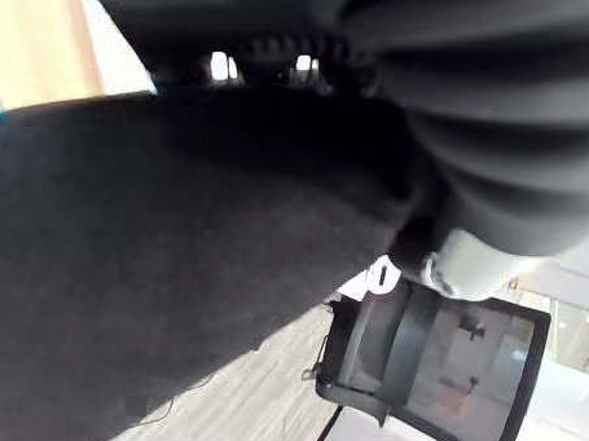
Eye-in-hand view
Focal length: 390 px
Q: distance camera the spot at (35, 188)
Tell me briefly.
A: The spot at (35, 188) is at a depth of 70 millimetres.
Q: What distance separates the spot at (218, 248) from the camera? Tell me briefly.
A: The depth of the spot at (218, 248) is 78 millimetres.
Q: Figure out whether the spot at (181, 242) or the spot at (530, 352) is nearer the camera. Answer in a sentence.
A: Between the spot at (530, 352) and the spot at (181, 242), the lens is nearest to the spot at (181, 242).
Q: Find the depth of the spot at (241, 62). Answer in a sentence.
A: In this image, the depth of the spot at (241, 62) is roughly 87 millimetres.
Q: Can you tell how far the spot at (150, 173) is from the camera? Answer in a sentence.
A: In camera coordinates, the spot at (150, 173) has a depth of 77 millimetres.
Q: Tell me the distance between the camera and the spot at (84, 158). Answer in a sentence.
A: The spot at (84, 158) appears at a camera distance of 75 millimetres.
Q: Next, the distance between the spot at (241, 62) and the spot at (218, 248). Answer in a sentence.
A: From the spot at (241, 62) to the spot at (218, 248) it is 41 millimetres.
